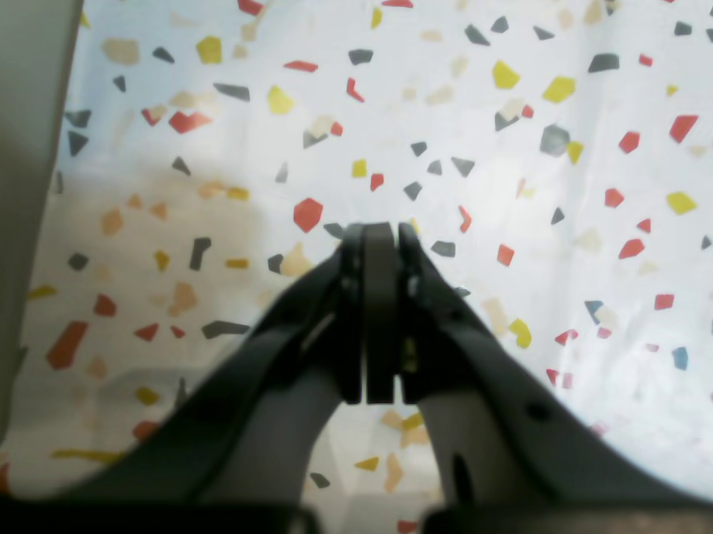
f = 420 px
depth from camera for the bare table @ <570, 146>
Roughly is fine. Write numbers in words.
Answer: Eighteen centimetres
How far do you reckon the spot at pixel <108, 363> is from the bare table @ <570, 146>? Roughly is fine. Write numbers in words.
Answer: Twenty-two centimetres
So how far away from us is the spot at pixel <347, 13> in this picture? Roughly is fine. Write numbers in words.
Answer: Nineteen centimetres
